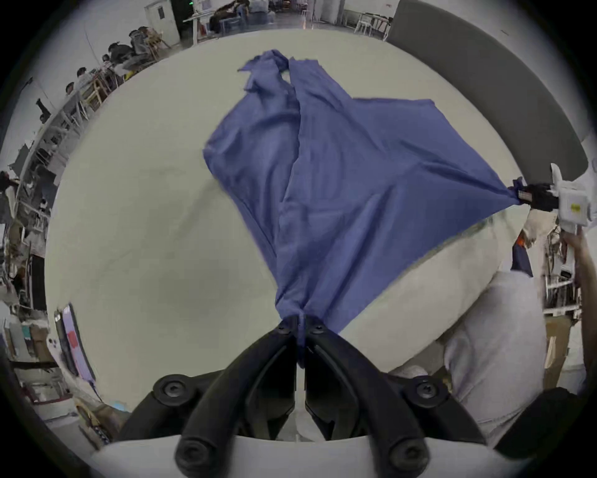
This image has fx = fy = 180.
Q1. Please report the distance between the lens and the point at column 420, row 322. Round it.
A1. Roughly 18 cm.

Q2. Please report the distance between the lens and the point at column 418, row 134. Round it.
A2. Roughly 15 cm.

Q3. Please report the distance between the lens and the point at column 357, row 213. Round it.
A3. Roughly 14 cm.

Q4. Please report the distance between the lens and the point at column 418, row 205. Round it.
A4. Roughly 14 cm.

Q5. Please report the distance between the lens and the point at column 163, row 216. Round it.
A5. Roughly 19 cm.

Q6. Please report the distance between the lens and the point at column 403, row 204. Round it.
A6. Roughly 14 cm.

